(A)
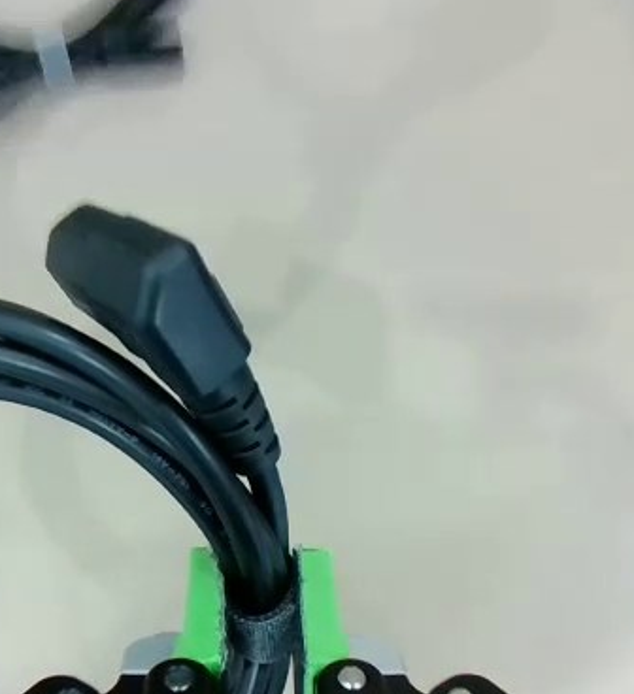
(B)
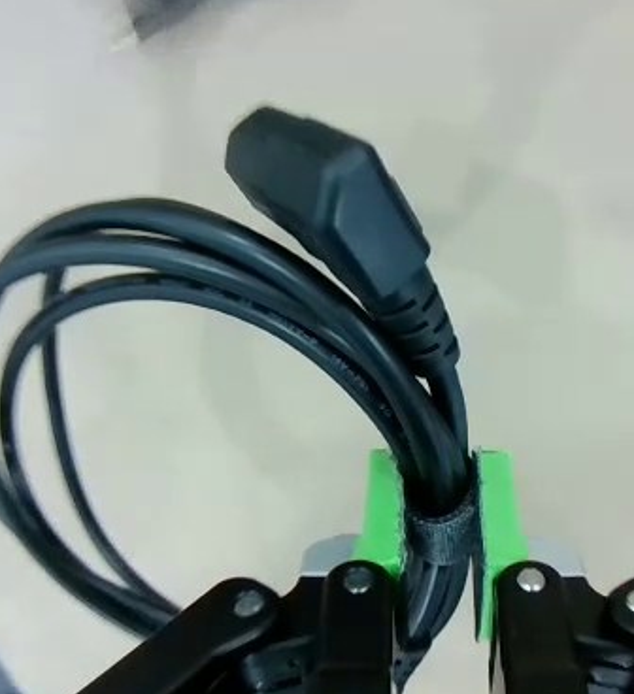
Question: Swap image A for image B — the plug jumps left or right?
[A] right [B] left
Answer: [A]

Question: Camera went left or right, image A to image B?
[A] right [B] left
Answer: [B]

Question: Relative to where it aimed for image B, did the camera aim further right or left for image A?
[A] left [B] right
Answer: [B]

